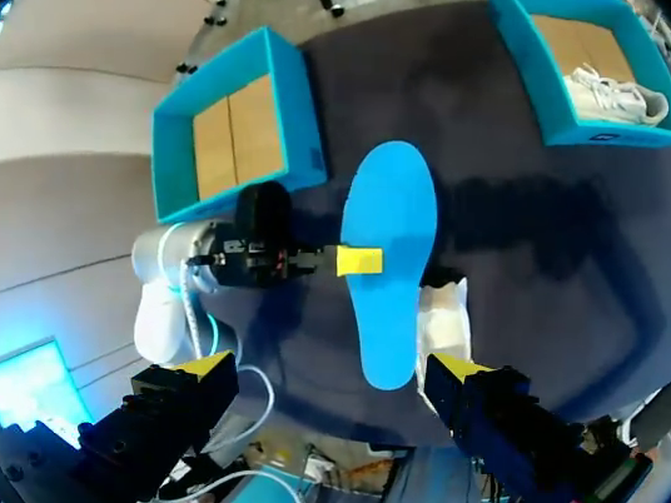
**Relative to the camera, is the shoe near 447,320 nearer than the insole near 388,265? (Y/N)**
N

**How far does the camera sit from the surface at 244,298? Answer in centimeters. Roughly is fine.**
Approximately 61 centimeters.

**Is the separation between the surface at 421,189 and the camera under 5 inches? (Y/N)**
N

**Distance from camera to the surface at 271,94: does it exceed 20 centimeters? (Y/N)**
Y

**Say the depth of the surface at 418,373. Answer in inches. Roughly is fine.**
Estimated at 17 inches.

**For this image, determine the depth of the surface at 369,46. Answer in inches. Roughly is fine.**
Maybe 16 inches.

